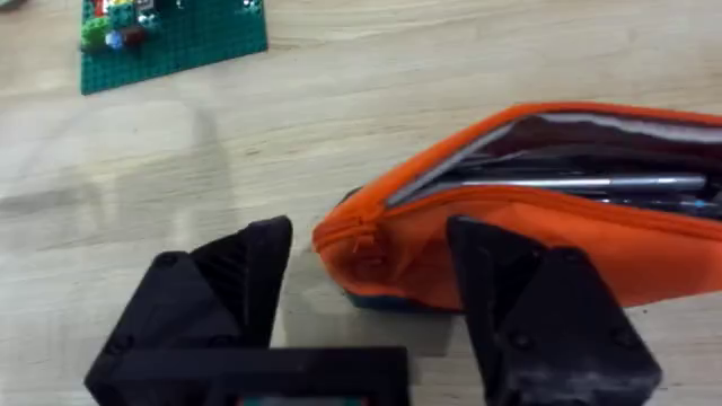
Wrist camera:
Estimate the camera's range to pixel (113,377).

approximately 10.0 centimetres

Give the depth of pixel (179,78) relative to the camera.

approximately 33.0 centimetres

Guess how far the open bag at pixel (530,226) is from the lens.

approximately 20.0 centimetres

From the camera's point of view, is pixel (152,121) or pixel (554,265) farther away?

pixel (152,121)

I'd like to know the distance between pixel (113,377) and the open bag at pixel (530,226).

approximately 17.6 centimetres

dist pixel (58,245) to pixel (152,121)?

approximately 11.6 centimetres

